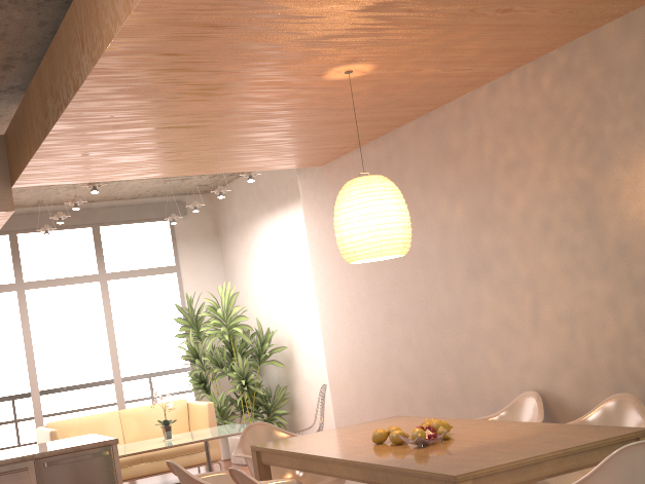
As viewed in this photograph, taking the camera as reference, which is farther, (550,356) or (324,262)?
(324,262)

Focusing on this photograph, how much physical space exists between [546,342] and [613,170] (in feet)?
3.79

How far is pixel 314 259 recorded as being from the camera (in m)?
8.11

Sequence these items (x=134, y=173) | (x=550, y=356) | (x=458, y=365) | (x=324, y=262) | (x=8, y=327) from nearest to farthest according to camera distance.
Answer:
(x=550, y=356), (x=458, y=365), (x=134, y=173), (x=324, y=262), (x=8, y=327)

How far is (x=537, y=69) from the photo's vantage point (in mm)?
5397

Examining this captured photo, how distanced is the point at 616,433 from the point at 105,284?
8354 millimetres

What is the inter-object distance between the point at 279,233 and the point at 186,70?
5.93 meters

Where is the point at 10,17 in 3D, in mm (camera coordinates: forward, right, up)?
(5053, -1732, 1244)

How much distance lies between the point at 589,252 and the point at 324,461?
6.31ft

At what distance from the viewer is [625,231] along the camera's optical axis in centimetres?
490

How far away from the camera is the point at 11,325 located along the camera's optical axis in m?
10.7

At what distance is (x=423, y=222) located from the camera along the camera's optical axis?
6.55 metres

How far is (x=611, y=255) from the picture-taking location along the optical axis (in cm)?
500

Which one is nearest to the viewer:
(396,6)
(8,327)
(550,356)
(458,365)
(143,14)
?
(143,14)

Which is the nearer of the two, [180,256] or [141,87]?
[141,87]

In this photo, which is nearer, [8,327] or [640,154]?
[640,154]

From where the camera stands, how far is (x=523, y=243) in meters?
5.63

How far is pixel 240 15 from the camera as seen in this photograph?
12.7ft

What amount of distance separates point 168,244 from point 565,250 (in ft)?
23.8

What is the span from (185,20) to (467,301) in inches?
123

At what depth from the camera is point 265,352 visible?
10455mm

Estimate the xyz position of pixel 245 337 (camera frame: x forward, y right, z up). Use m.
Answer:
(10.17, -0.87, -1.08)

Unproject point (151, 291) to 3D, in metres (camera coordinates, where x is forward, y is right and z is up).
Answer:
(11.53, -2.19, -0.63)
